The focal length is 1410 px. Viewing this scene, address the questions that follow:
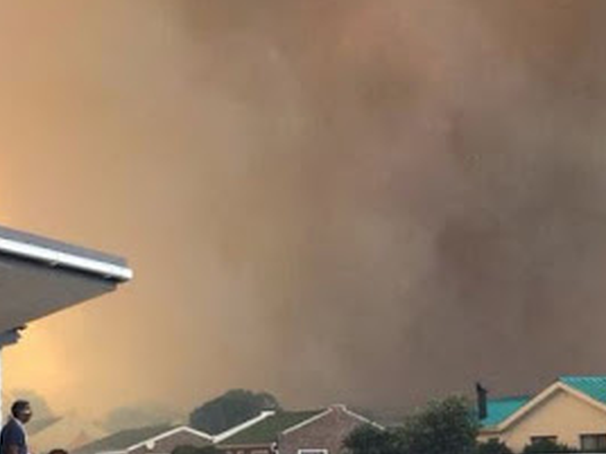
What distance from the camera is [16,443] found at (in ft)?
54.4

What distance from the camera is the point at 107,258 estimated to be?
13584 mm

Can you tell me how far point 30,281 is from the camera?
44.4 ft

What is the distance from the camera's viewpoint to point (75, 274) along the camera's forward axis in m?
13.2

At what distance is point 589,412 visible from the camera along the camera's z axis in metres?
54.3

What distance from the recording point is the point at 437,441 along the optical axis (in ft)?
209
